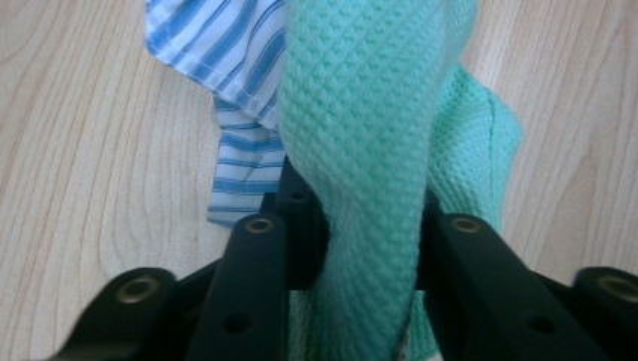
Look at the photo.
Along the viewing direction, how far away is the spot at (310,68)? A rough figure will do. ~71 millimetres
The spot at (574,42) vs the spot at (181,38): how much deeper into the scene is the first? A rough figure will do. ~23 millimetres
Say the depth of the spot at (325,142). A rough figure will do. ~72 millimetres
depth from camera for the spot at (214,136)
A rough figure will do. ~123 millimetres
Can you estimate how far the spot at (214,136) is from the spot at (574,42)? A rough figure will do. ~140 millimetres
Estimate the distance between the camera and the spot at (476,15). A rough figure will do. ~124 millimetres
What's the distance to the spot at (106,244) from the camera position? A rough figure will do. ~123 millimetres
